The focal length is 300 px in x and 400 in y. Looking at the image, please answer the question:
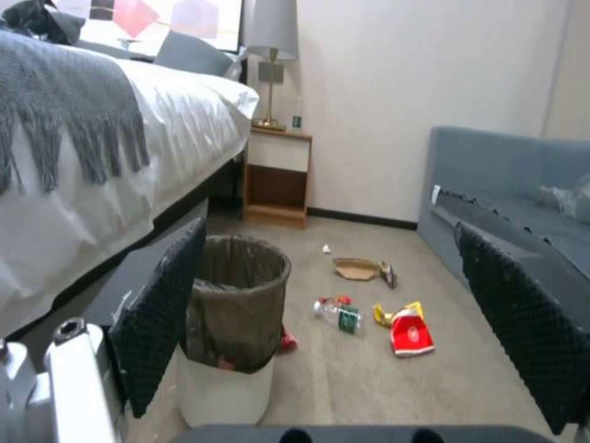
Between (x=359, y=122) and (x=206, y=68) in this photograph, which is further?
(x=359, y=122)

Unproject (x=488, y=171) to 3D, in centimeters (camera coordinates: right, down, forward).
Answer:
(118.5, -22.9, 181.8)

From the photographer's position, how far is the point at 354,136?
197.5cm

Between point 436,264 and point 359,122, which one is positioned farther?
point 359,122

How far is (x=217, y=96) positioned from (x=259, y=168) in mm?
606

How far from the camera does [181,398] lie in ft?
1.871

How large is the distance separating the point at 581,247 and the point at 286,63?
1.582 meters

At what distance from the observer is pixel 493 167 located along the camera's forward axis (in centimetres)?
181.1

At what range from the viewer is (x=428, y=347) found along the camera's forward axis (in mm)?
917

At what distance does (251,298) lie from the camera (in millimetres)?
513

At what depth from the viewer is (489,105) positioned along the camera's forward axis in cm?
192.0

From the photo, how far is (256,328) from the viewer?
1.772ft

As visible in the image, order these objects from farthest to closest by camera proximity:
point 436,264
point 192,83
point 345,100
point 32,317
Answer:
point 345,100, point 436,264, point 192,83, point 32,317

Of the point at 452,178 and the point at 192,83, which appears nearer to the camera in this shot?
the point at 192,83

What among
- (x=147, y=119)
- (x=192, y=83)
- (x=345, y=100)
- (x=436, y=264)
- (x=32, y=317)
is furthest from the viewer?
(x=345, y=100)

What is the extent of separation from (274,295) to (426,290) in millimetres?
976

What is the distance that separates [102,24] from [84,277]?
5.603 ft

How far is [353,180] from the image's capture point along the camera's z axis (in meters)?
2.038

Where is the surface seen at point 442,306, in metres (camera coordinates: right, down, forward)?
(0.594, 0.254, 1.198)

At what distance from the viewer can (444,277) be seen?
1452mm

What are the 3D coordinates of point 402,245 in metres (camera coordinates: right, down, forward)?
(0.646, 0.105, 1.794)

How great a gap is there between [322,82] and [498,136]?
3.588 ft

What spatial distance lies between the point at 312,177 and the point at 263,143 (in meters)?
0.465
